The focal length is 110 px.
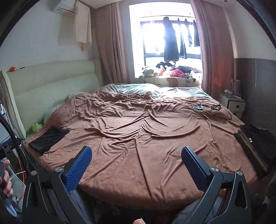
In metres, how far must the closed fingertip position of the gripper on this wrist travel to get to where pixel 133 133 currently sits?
0.440

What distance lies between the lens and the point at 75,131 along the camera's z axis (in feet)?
2.066

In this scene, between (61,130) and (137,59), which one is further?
(137,59)

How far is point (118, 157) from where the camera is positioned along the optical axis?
1.370 ft

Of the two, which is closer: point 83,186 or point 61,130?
point 83,186

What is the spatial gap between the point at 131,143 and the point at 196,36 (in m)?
2.187

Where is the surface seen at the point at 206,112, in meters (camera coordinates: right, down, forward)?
(0.519, -0.037, 0.678)

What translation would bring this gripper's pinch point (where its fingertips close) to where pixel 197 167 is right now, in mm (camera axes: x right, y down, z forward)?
(51, 6, -56)

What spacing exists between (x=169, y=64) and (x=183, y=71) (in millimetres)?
454

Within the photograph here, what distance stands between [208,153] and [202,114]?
0.391m

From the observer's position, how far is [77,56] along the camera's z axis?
136.3cm

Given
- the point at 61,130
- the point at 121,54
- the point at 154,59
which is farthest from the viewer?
the point at 154,59

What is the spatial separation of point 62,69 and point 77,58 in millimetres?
495

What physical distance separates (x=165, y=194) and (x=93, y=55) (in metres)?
2.242

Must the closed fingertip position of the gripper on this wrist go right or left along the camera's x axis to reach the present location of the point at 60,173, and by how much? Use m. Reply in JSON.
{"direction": "left", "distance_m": 0.059}

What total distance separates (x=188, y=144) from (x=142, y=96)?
771mm

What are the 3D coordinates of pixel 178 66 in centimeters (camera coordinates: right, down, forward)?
(74.6, -91.1, 164.7)

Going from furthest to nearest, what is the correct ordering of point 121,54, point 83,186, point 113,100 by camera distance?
point 121,54 → point 113,100 → point 83,186

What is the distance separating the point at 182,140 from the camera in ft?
1.546

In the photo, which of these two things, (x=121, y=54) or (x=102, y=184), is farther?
(x=121, y=54)

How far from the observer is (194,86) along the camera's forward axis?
152.2cm

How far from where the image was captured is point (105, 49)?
1.559 m

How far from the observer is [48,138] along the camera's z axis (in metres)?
0.537

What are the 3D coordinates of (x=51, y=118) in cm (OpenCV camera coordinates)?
(-75.6, 0.6, 73.6)

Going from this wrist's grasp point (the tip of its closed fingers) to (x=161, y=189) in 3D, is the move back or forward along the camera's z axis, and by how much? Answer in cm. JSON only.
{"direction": "forward", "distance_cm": 13.4}

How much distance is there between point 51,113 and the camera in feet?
2.615

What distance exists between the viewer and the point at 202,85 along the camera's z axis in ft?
4.663
